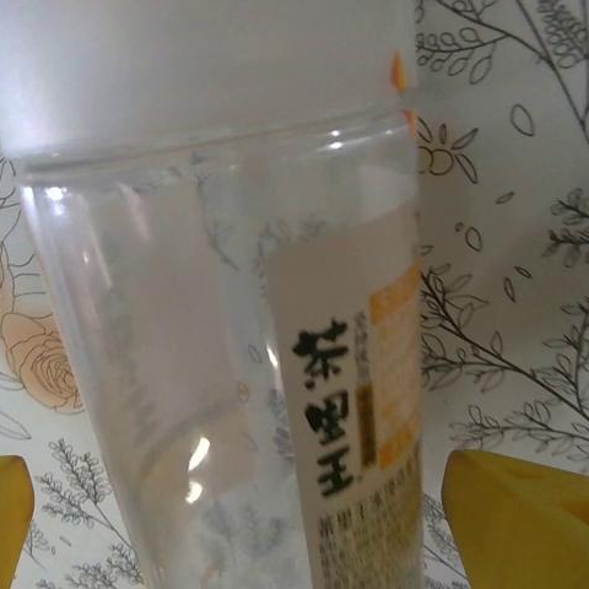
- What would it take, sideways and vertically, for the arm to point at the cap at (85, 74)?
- Left 1.2 inches; up 2.8 inches.
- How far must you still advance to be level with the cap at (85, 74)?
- 1.6 inches.
